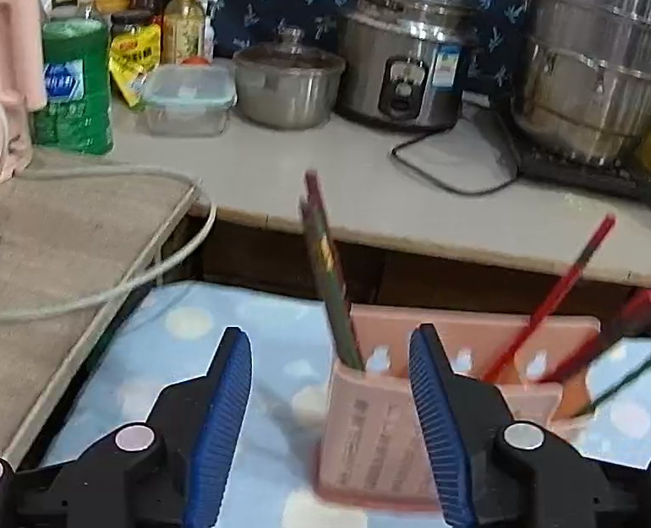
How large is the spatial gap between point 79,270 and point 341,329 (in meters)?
0.29

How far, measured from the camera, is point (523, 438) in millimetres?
76

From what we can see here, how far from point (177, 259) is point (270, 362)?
0.419 ft

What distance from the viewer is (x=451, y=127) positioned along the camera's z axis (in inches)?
36.61

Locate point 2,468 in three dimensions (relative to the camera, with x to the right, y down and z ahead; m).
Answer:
(-0.051, 0.034, 0.067)

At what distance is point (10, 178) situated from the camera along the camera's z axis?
0.56m

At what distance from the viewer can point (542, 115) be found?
76.7cm

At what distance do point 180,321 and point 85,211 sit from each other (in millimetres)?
163

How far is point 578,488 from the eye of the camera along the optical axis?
65mm

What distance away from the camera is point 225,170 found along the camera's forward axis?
2.280 ft

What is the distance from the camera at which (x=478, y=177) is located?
777mm

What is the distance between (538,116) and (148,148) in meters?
0.62

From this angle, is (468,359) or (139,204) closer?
(468,359)

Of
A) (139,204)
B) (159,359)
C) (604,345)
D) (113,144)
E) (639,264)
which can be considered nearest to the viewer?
(604,345)

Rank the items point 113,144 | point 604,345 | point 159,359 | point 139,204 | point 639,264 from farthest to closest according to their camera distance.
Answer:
point 113,144 > point 639,264 > point 139,204 > point 159,359 > point 604,345

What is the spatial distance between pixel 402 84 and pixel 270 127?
23.0 cm

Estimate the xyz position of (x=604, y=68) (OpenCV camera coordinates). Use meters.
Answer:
(0.418, -0.279, 0.653)

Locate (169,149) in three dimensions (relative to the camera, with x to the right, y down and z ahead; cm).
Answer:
(-23.0, -16.4, 72.7)

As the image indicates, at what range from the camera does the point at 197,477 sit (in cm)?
7.6

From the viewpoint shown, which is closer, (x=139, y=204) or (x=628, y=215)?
(x=139, y=204)

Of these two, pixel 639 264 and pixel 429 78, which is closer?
pixel 639 264

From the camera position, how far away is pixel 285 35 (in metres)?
0.79

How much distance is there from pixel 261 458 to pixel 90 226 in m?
0.30
